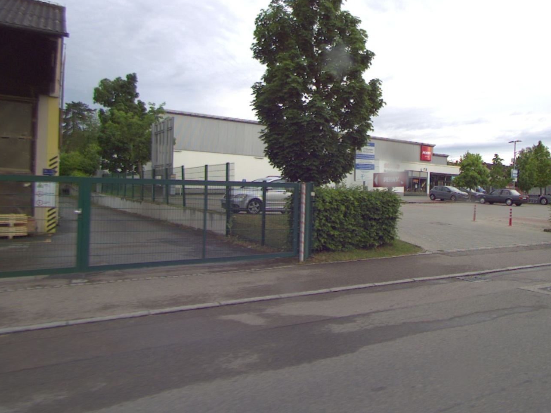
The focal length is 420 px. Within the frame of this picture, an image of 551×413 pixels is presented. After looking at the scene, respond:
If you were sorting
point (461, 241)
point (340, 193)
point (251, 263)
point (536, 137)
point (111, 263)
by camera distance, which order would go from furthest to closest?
point (536, 137) > point (461, 241) > point (340, 193) > point (251, 263) > point (111, 263)

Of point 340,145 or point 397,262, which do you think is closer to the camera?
point 397,262

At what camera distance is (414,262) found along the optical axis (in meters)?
9.27

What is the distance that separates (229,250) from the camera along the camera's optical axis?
8.83 meters

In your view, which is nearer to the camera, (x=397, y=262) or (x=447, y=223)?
(x=397, y=262)

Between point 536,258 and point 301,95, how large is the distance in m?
7.49

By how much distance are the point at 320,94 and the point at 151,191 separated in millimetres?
14241

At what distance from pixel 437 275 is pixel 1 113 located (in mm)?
13473

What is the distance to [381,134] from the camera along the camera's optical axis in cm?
5614

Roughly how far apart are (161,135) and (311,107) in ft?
44.5

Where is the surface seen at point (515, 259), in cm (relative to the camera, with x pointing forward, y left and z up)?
(1008, -588, -124)

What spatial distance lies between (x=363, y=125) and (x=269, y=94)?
10.0 feet

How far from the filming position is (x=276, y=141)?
12.5m

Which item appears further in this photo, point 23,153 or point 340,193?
point 23,153

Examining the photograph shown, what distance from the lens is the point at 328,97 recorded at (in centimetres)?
1183

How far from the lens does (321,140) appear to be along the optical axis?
12.2 meters

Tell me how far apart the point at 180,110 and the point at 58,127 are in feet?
97.6

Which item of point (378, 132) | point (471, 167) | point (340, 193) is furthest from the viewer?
point (378, 132)

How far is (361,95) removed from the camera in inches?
477

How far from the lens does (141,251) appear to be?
10.0 m

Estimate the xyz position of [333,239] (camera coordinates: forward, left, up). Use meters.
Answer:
(10.87, -1.52, -0.82)

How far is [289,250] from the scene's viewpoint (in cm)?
958

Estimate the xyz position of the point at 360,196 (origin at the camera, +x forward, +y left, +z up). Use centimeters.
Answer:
(1104, -225, 26)
